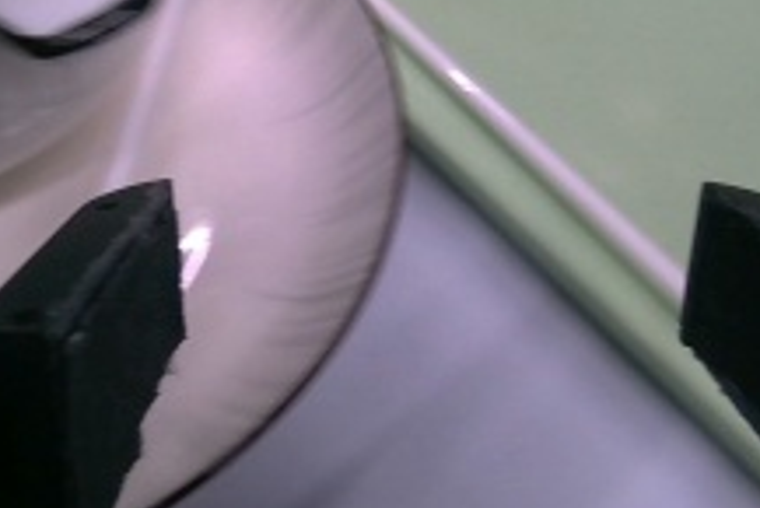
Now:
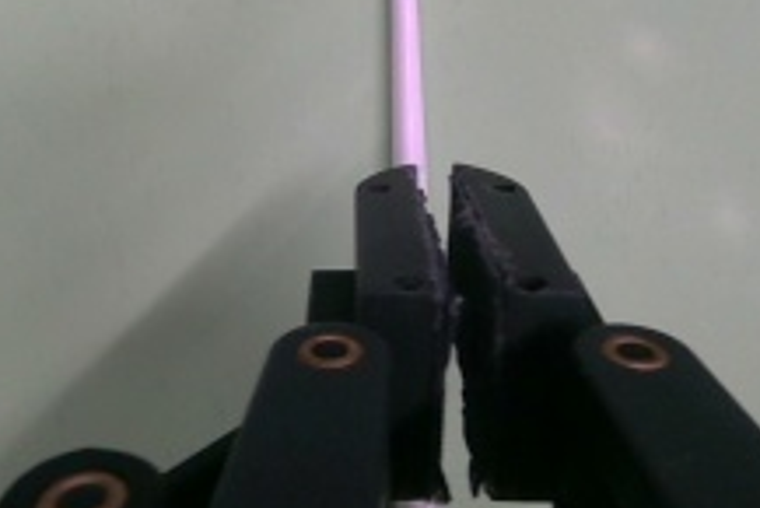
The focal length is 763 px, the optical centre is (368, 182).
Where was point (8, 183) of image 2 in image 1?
out of view
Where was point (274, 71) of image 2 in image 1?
out of view
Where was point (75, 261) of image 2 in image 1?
out of view
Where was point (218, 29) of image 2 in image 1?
out of view
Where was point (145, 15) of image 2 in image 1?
out of view
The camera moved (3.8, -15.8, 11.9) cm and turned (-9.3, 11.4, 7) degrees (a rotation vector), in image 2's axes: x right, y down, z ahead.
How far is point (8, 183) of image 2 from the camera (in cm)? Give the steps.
In image 1: out of view, so can't triangulate
Estimated depth ≈ 12.9 cm
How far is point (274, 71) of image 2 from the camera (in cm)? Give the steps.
In image 1: out of view, so can't triangulate
Estimated depth ≈ 15.1 cm
